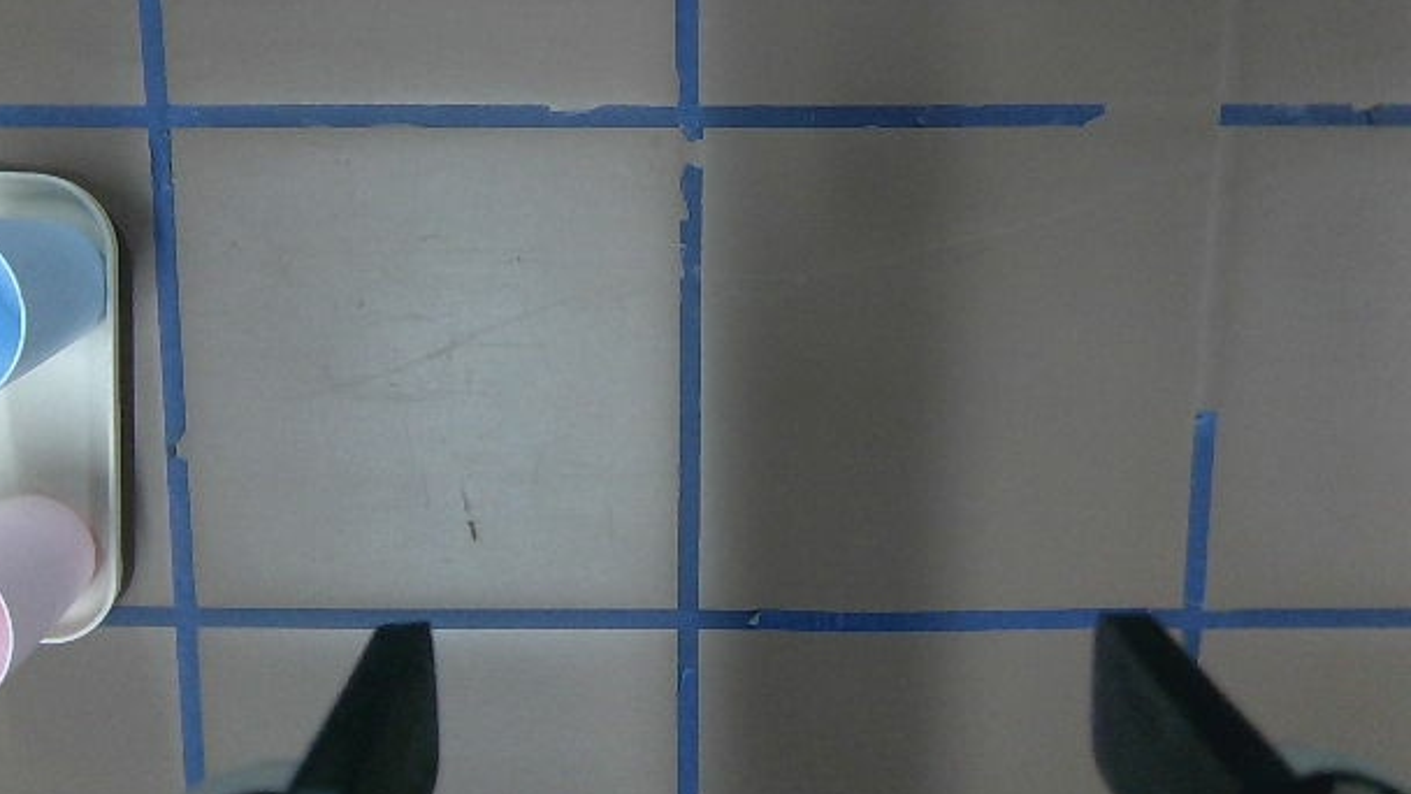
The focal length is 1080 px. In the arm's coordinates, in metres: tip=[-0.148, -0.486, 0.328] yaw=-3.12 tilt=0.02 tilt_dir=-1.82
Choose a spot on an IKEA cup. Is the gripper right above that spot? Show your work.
IKEA cup: pixel (15, 286)
Where the gripper would land: (703, 313)
Gap right in the image ≈ -0.262 m
Gap up in the image ≈ 0.029 m
Image right, in the arm's axes = (cos(yaw), sin(yaw)) = (cos(-3.12), sin(-3.12)) = (-1.000, -0.022)
Image up, in the arm's axes = (-sin(yaw), cos(yaw)) = (0.022, -1.000)
Move = gap right · image right + gap up · image up = -0.262 · (-1.000, -0.022) + 0.029 · (0.022, -1.000) = (0.263, -0.023) m
New position = tip + move = (-0.148, -0.486) + (0.263, -0.023) = (0.115, -0.509) m
Distance to move = √(0.263² + (-0.023)²) = 0.264 m
Lined up (within 0.02 m)? 0.264 ≥ 0.02, so no
